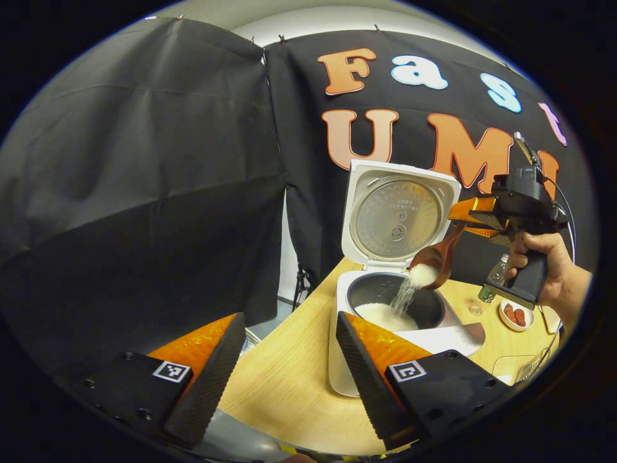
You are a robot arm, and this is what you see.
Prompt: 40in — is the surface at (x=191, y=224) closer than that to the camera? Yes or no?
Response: Yes.

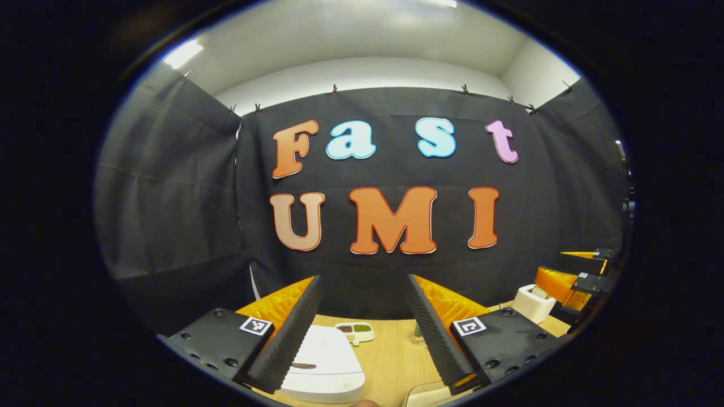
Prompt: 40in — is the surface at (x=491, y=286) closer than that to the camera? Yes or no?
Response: Yes.

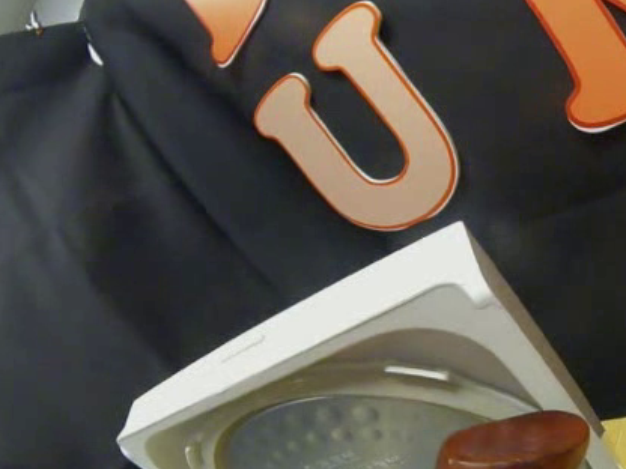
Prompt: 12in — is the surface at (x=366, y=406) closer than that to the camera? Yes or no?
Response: Yes.

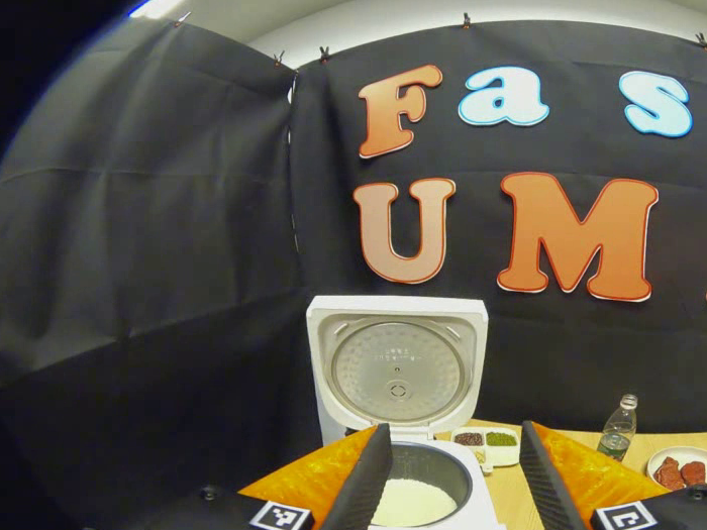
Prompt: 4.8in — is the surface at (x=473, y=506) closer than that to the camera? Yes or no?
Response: No.

